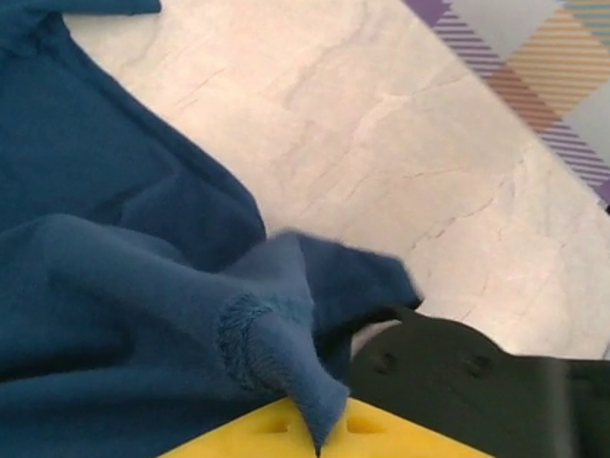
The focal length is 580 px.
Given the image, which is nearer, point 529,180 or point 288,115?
point 288,115

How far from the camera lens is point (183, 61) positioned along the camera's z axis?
1.464ft

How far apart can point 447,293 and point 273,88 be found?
0.22m

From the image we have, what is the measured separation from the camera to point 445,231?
47.4 cm

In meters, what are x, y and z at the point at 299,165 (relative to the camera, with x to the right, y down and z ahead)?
(-0.004, -0.050, 0.447)

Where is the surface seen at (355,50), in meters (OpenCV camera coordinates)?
(0.047, -0.165, 0.524)

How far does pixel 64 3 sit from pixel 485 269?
0.38m

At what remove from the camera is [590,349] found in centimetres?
48.0

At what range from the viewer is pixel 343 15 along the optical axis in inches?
21.20

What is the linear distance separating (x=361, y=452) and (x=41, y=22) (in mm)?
422

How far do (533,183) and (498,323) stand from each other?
0.523 ft

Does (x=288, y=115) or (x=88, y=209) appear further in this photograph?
(x=288, y=115)

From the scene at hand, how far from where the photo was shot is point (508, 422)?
6.14 inches

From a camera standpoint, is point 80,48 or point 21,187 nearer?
point 21,187

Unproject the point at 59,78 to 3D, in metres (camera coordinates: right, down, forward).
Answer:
(-0.171, -0.105, 0.397)

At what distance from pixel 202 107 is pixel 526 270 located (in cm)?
30.2

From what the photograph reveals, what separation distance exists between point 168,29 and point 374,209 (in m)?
0.22

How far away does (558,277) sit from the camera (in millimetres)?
501

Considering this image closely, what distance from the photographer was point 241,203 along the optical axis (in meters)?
0.40

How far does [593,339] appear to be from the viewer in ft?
1.59

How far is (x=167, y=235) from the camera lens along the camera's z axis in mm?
372

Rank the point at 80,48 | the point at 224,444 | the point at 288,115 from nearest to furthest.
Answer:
the point at 224,444 < the point at 80,48 < the point at 288,115

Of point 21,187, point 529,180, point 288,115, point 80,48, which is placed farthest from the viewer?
point 529,180
